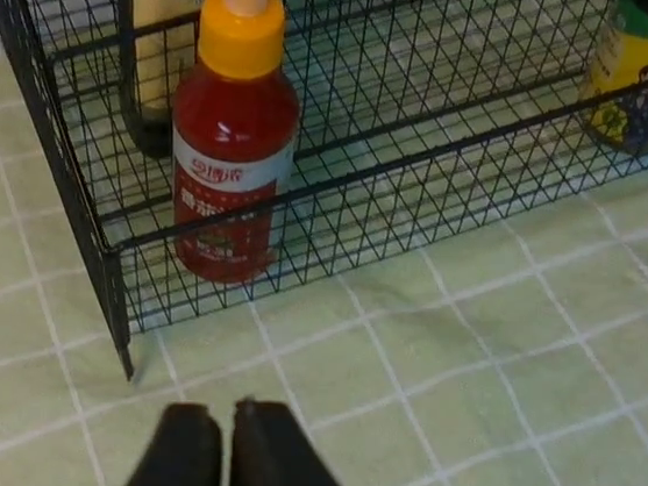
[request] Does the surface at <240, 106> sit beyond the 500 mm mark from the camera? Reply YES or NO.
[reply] NO
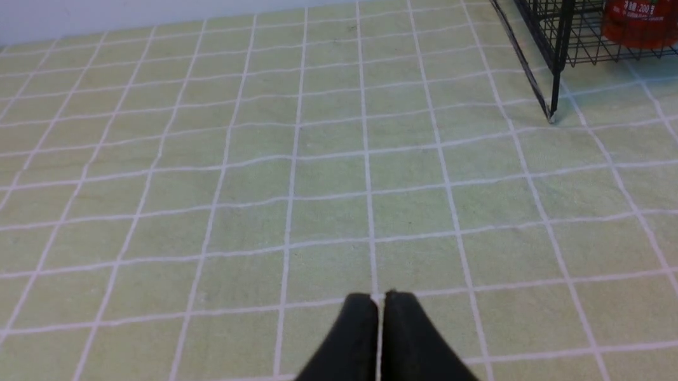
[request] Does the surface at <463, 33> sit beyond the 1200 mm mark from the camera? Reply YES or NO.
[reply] NO
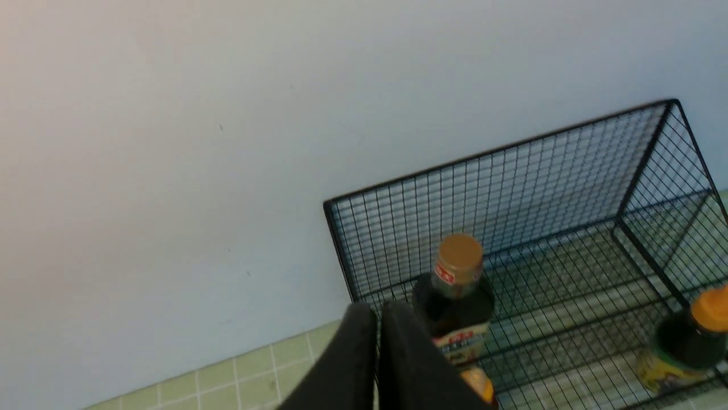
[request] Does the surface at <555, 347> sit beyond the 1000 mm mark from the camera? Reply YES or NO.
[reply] NO
